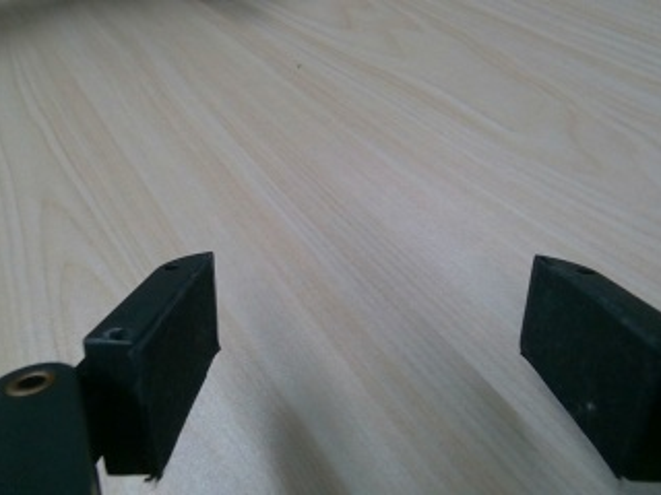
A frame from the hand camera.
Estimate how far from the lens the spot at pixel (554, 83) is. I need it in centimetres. 18.4
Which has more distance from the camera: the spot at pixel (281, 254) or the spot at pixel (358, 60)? spot at pixel (358, 60)
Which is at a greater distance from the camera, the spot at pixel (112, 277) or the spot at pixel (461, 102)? spot at pixel (461, 102)
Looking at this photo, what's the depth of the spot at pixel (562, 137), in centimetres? 16.4
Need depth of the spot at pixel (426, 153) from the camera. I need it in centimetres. 16.9
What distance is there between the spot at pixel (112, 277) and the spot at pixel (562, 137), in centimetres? 16.8
